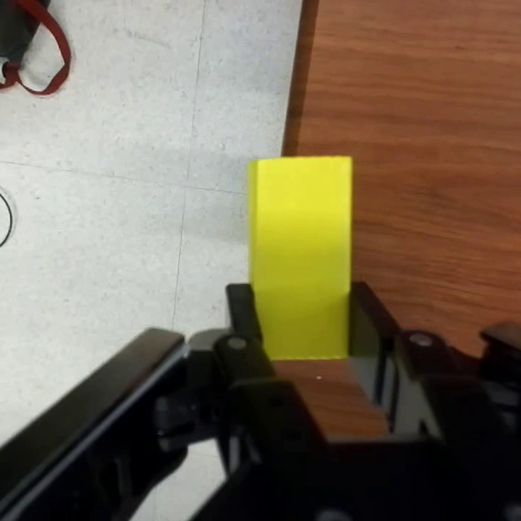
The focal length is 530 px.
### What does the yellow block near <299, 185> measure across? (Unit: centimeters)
3.0 centimeters

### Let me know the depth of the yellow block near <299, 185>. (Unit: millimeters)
155 millimeters

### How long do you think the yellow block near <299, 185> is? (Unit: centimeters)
6.1 centimeters

